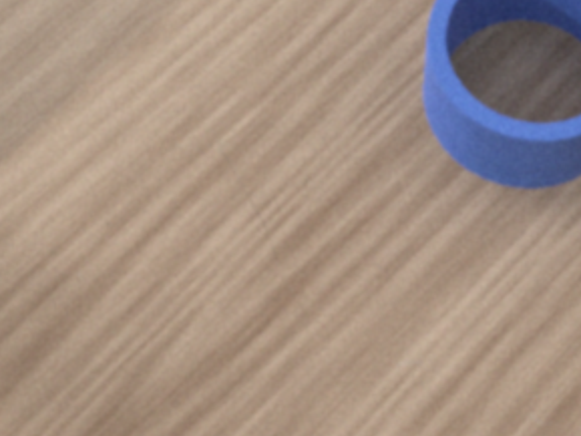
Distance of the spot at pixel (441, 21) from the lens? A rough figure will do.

The distance from the camera to the spot at pixel (441, 21) is 565 mm.

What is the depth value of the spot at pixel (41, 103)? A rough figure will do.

The camera is separated from the spot at pixel (41, 103) by 614 mm.

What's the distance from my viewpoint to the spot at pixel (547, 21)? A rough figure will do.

From the look of it, the spot at pixel (547, 21) is 614 mm from the camera.

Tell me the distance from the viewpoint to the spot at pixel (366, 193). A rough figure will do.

Looking through the camera, the spot at pixel (366, 193) is about 589 mm away.

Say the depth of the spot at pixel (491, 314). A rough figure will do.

In this image, the depth of the spot at pixel (491, 314) is roughly 565 mm.

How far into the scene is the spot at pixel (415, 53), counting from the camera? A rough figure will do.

The distance between the lens and the spot at pixel (415, 53) is 614 mm.

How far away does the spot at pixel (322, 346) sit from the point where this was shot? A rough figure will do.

Along the camera's viewing axis, the spot at pixel (322, 346) is 564 mm out.

